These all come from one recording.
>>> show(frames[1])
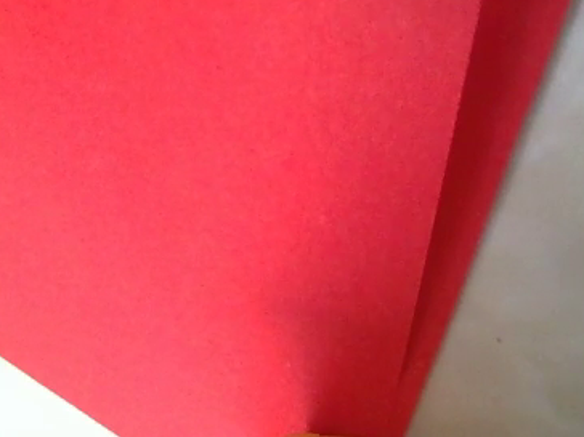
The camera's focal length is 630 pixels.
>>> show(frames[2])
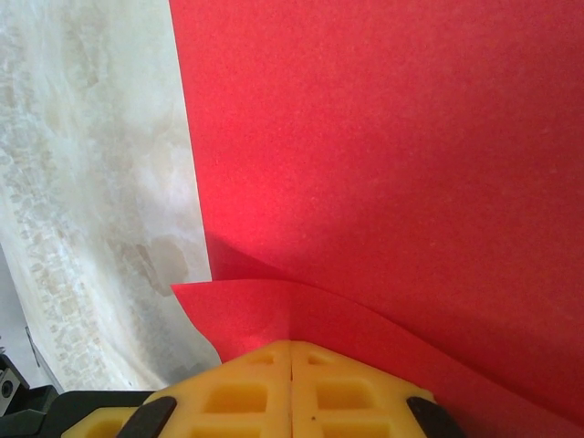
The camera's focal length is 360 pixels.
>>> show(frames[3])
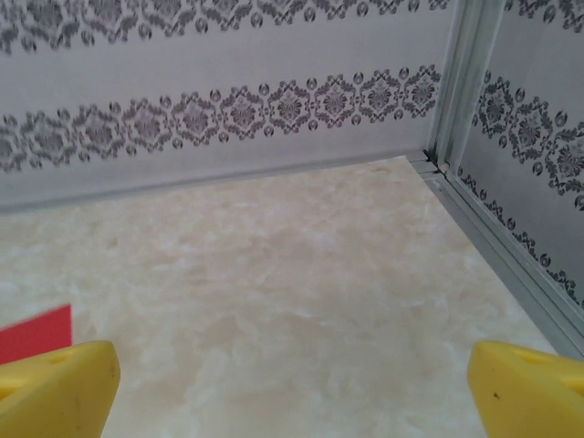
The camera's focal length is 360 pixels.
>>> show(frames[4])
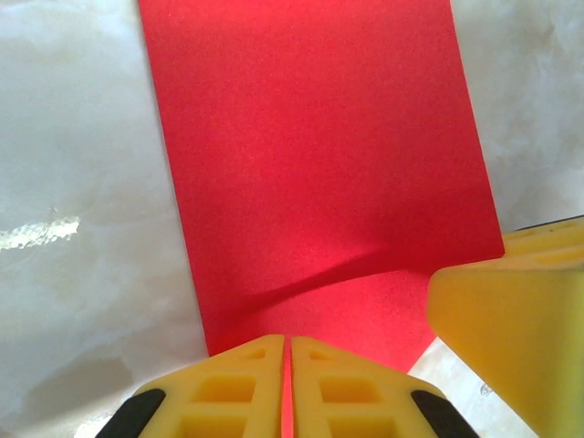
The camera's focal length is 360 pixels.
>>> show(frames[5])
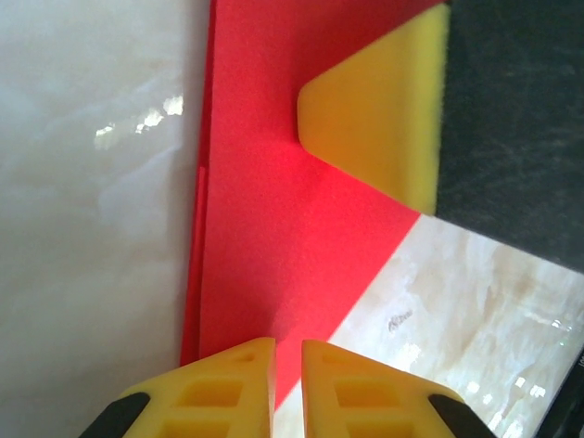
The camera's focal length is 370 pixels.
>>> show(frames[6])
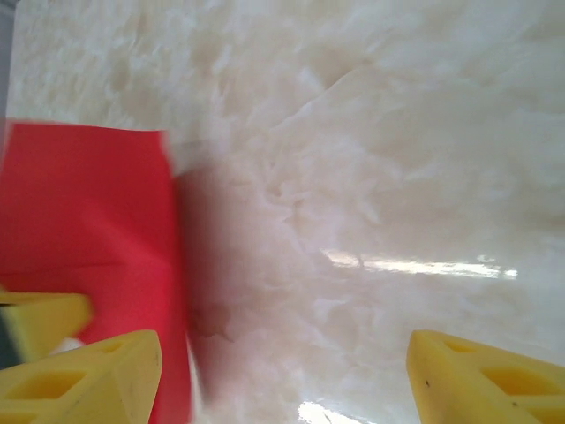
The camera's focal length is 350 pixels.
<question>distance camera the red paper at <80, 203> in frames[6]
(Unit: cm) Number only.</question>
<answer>20.0</answer>
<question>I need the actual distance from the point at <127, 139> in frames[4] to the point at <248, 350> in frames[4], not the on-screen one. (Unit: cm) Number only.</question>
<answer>6.1</answer>
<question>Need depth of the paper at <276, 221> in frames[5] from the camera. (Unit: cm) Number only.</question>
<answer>9.3</answer>
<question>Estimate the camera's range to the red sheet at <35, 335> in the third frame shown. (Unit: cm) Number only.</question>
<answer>29.8</answer>
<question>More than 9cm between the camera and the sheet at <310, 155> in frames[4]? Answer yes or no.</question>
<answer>Yes.</answer>
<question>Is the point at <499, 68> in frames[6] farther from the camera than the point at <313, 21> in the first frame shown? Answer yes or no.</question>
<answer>Yes.</answer>
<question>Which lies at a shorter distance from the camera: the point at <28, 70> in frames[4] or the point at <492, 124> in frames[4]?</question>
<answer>point at <28, 70> in frames[4]</answer>
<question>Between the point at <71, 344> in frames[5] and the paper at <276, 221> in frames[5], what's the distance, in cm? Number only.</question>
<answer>5.1</answer>
